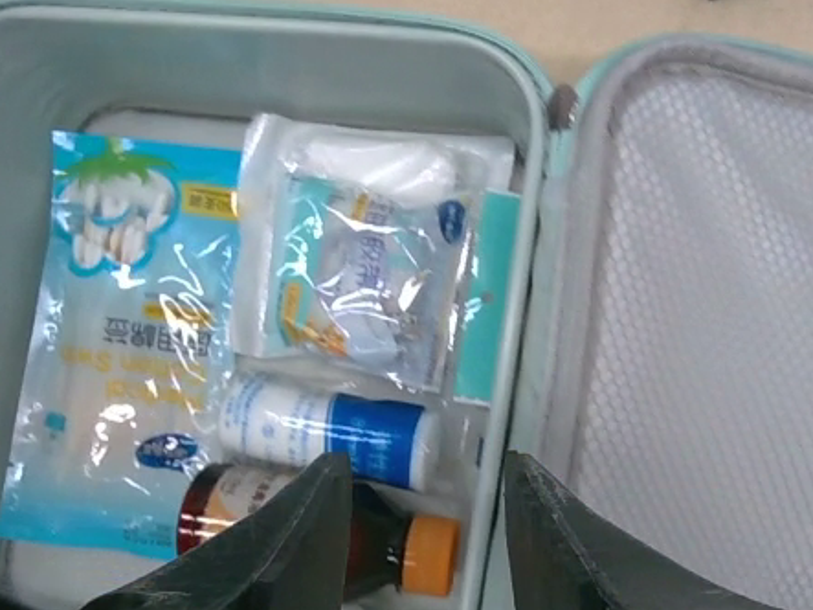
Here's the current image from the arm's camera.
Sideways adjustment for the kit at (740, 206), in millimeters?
91 to the right
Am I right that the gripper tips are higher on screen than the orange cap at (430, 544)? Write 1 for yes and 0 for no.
1
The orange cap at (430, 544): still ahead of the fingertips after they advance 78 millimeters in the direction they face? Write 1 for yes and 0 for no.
0
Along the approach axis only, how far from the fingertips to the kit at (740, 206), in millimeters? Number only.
91
